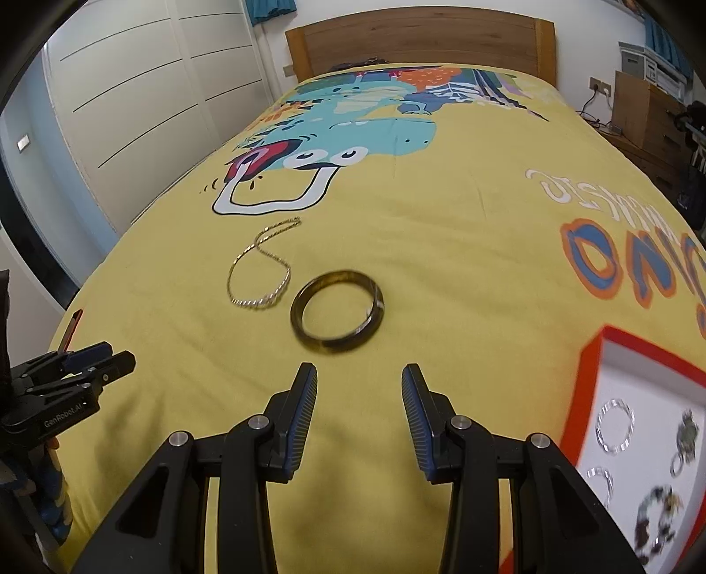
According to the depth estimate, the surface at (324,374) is 190 mm from the camera.
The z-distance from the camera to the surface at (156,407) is 199 mm.
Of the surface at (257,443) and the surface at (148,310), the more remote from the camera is the surface at (148,310).
